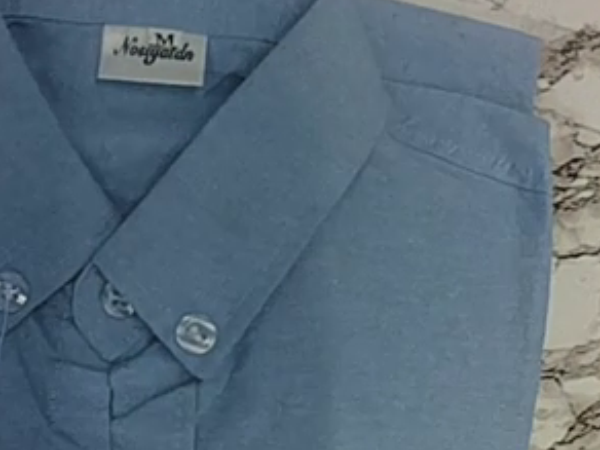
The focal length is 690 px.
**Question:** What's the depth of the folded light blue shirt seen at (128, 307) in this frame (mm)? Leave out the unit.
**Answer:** 200

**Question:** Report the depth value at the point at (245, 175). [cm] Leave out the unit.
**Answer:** 20

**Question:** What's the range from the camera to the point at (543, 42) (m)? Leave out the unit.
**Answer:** 0.27

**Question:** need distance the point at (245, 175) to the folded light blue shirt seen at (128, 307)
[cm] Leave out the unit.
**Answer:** 5

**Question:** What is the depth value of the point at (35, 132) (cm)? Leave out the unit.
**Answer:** 19

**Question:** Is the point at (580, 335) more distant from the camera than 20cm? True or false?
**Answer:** True

